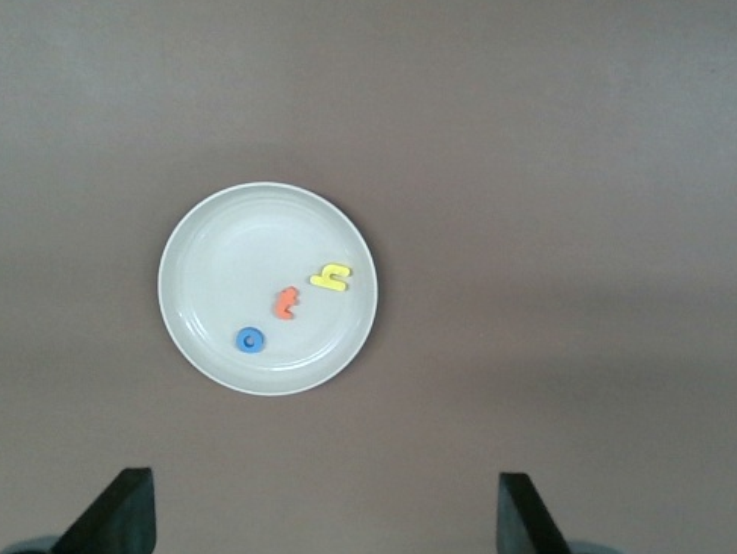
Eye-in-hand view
Pixel [68, 168] sits 21.0 inches from the camera.
Measured from the camera, pixel [232, 463] is 23.4 inches away.
Looking through the camera, pixel [395, 82] is about 20.4 inches away.
From the lens, pixel [515, 146] is about 20.9 inches away.
Relative to the camera, pixel [338, 327] sits at a depth of 21.9 inches.
distance from pixel [64, 397] to pixel [395, 82] is roughly 17.4 inches
The z-distance from the camera to pixel [29, 248] is 21.6 inches.
From where the picture was taken, pixel [64, 397] is about 22.8 inches away.
